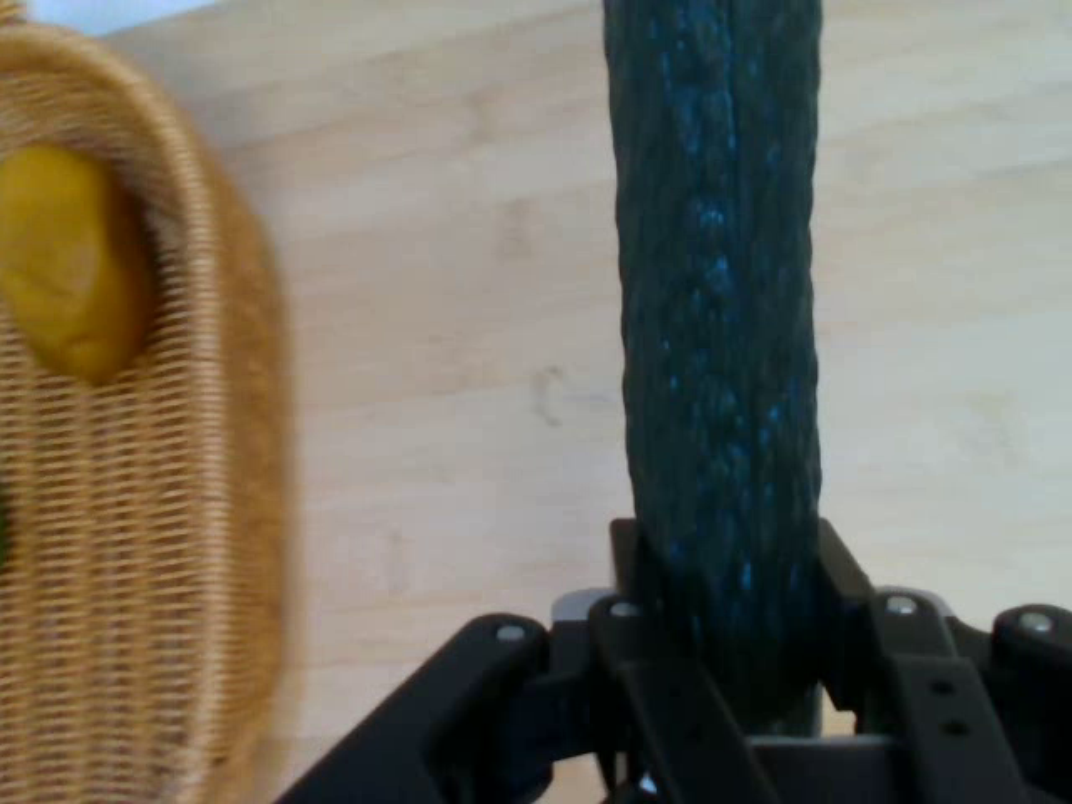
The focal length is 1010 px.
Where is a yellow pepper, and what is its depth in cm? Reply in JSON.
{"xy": [69, 260], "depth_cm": 36.7}
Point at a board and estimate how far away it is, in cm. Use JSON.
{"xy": [451, 384], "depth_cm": 38.4}
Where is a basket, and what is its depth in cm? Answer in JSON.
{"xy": [153, 553], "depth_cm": 39.2}
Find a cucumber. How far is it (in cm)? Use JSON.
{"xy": [717, 334], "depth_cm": 14.5}
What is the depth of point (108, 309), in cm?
37.1
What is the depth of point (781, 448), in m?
0.149
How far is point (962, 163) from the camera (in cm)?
34.0
